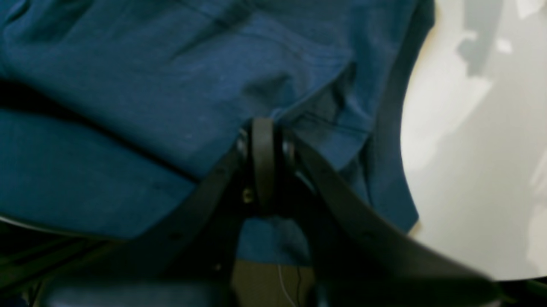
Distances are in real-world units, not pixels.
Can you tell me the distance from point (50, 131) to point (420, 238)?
0.227m

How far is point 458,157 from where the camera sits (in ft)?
0.531

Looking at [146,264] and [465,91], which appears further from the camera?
[465,91]

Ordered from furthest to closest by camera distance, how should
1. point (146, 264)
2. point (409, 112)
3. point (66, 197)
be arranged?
point (409, 112) > point (66, 197) > point (146, 264)

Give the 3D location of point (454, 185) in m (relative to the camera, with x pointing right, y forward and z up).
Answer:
(0.124, 0.160, -0.022)

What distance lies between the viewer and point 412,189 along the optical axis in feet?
0.511

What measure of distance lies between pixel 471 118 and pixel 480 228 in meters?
0.077

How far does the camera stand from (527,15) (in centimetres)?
18.0

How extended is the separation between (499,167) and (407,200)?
8.3 cm

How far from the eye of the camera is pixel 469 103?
166 mm

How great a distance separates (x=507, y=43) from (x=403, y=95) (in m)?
0.103

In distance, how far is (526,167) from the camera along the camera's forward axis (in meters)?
0.168

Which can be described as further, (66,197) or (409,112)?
(409,112)

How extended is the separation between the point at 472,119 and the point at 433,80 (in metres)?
0.040

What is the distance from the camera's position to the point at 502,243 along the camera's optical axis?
161 millimetres

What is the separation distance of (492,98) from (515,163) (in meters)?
0.050

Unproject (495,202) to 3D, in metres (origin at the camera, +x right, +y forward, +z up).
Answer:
(0.155, 0.162, -0.034)

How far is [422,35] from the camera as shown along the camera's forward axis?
165mm

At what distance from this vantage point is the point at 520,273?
16.0 cm

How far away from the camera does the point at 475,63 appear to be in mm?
170

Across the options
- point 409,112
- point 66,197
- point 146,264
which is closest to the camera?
point 146,264

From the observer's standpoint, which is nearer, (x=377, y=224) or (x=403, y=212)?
(x=377, y=224)

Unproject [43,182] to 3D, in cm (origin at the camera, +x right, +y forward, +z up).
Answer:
(-11.9, 12.0, -1.5)
